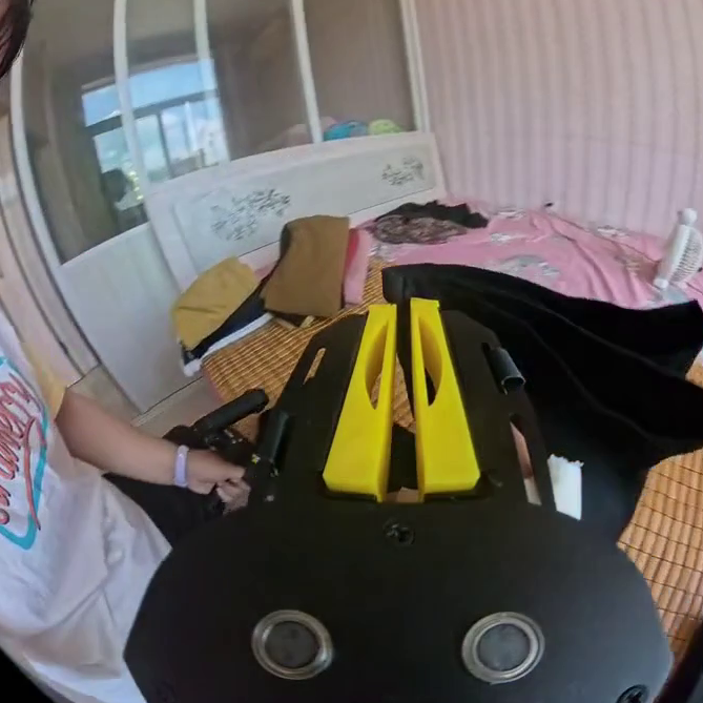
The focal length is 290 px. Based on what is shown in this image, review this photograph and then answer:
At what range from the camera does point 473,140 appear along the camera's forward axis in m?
1.468

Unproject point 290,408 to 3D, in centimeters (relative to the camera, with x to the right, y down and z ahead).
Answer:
(-1.7, 1.5, 8.0)

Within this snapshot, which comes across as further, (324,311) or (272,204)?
(272,204)

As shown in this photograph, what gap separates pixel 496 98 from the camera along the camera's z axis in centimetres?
117.3

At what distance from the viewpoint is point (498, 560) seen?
42mm

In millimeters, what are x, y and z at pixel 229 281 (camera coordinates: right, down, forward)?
(-381, -203, 862)

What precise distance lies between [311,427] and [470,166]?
212.3cm

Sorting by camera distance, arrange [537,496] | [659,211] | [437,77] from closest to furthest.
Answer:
[537,496] → [659,211] → [437,77]

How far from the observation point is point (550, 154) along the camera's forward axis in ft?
3.842

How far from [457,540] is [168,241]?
142.8 cm

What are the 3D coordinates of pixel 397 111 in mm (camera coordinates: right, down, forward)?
(265, -1650, 1593)

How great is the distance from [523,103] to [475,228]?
0.862 metres

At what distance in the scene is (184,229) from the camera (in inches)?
44.36

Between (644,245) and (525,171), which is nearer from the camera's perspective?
(644,245)

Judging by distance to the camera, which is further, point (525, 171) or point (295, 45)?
point (525, 171)

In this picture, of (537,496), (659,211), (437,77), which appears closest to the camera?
(537,496)

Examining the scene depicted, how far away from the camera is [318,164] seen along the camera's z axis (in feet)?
4.375

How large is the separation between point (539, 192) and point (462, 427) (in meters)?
1.950

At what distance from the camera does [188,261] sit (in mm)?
1188

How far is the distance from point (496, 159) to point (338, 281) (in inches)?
57.60

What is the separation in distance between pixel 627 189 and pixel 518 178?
0.685 meters

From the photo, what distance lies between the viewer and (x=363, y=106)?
1.473 meters

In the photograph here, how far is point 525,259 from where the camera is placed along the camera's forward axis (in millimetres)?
1010
